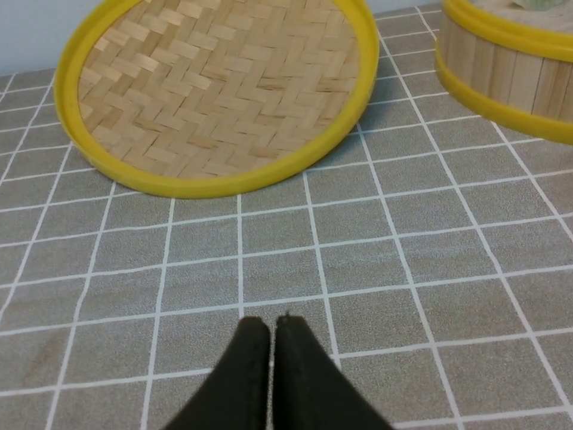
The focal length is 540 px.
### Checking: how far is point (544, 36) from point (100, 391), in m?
0.334 meters

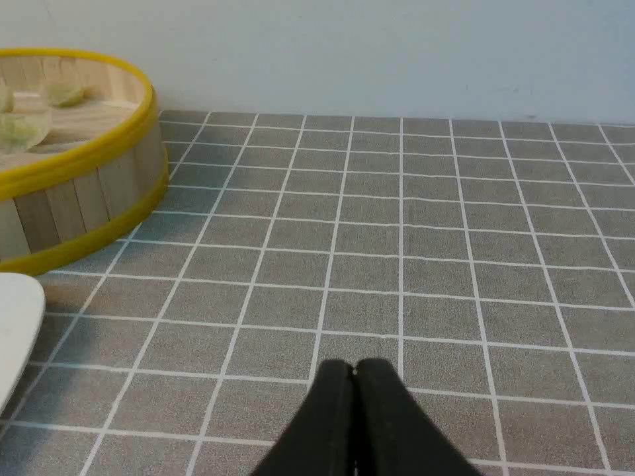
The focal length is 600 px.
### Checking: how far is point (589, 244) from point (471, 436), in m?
0.194 meters

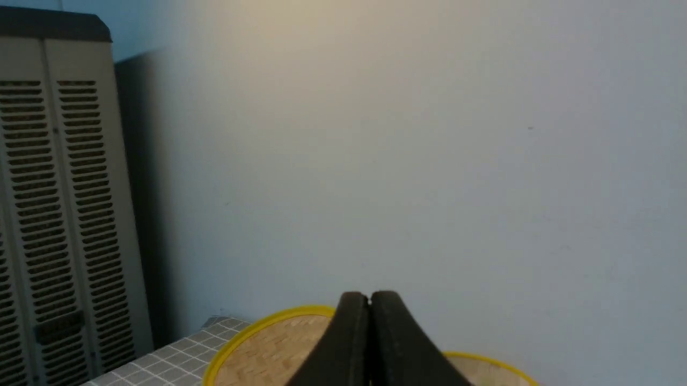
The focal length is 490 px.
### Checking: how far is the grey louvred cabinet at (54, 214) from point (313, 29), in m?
0.531 meters

